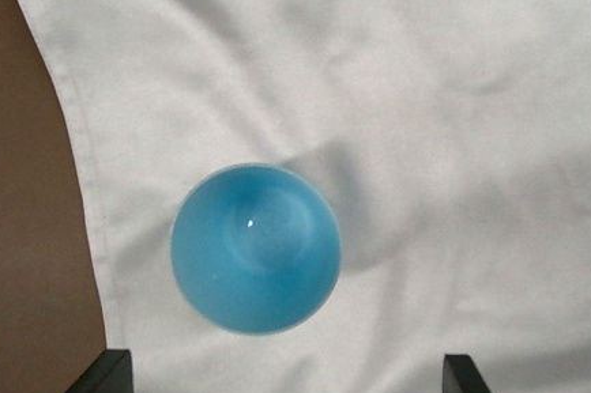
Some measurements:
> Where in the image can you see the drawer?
not visible
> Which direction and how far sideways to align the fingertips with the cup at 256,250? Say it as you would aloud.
left by eighteen millimetres
